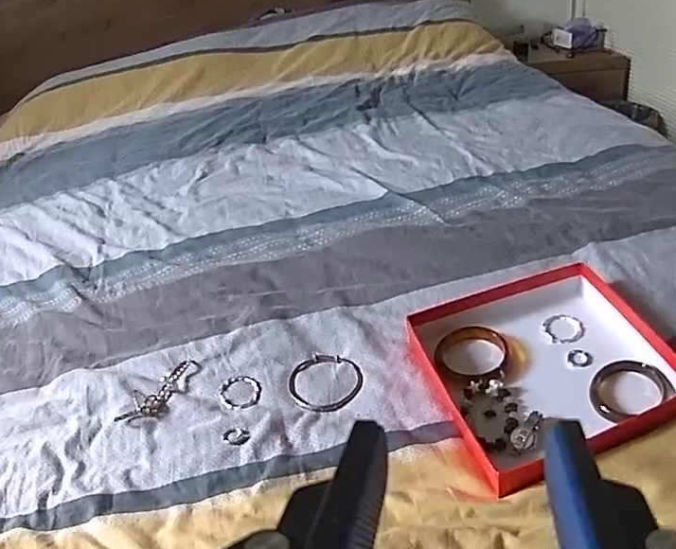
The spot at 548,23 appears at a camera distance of 209 cm.
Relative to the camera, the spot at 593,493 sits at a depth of 9 cm.
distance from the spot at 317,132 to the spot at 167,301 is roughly 55 cm
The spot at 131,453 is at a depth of 51 cm.
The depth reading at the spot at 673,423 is 43 cm.
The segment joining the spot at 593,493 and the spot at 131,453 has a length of 50 cm.
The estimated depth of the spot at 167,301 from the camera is 71 cm.
